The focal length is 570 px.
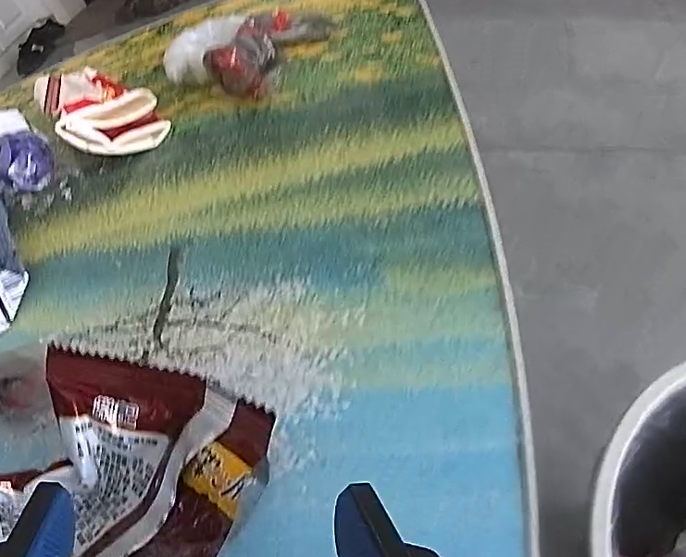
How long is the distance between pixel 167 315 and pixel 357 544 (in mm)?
141

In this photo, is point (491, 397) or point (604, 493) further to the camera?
point (604, 493)

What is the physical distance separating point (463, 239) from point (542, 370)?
52.4cm

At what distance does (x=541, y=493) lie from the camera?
0.566 meters

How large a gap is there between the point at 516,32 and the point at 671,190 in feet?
1.966

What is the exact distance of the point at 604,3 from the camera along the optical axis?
125.5 centimetres

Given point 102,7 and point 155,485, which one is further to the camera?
point 102,7

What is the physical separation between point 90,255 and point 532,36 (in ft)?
4.045

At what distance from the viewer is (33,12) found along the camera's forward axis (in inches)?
94.42

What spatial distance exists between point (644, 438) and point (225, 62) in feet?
1.165

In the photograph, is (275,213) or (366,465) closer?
(366,465)

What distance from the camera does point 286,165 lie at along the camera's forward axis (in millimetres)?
257

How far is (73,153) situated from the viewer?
0.339 metres

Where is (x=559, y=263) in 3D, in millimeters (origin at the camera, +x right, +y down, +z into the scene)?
(308, -28, 766)

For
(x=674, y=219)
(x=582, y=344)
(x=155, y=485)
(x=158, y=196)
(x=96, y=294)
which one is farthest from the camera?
(x=674, y=219)

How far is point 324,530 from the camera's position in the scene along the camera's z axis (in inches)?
5.60

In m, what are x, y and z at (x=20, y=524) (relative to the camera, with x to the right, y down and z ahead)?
(-0.056, 0.044, 0.083)

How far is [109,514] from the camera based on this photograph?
5.51 inches

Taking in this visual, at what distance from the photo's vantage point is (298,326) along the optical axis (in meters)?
0.192

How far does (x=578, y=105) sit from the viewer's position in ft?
3.255

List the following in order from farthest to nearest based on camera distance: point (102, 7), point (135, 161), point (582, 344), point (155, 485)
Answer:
point (102, 7) > point (582, 344) > point (135, 161) > point (155, 485)

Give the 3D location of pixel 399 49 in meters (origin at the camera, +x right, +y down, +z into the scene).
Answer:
(0.037, -0.130, 0.306)

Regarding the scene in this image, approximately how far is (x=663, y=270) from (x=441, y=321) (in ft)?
2.256
